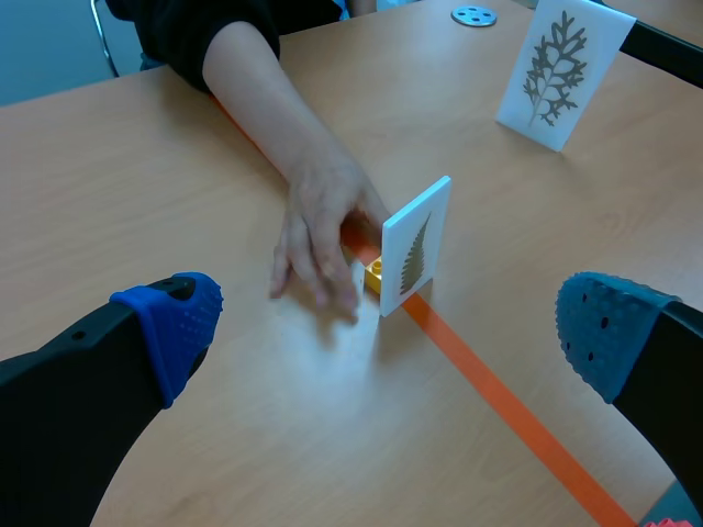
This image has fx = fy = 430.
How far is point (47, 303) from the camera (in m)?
0.339
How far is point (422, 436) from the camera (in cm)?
29.2
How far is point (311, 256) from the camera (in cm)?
35.2
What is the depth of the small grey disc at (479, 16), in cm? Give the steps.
Physical size ≈ 7.6 cm
Edges: (452, 16), (497, 16)
Apparent size = 497 - 452 = 45 px
Depth = focal length · physical size / apparent size = 430 · 7.6 / 45 = 72.6 cm
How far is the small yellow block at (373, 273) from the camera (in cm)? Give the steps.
Physical size ≈ 2.5 cm
Edges: (373, 260), (373, 290)
Apparent size = 290 - 260 = 30 px
Depth = focal length · physical size / apparent size = 430 · 2.5 / 30 = 35.8 cm
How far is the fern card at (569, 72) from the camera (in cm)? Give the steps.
Physical size ≈ 9.0 cm
Edges: (522, 48), (597, 86)
Apparent size = √((597 - 522)² + (86 - 48)²) = 84 px
Depth = focal length · physical size / apparent size = 430 · 9.0 / 84 = 46.1 cm
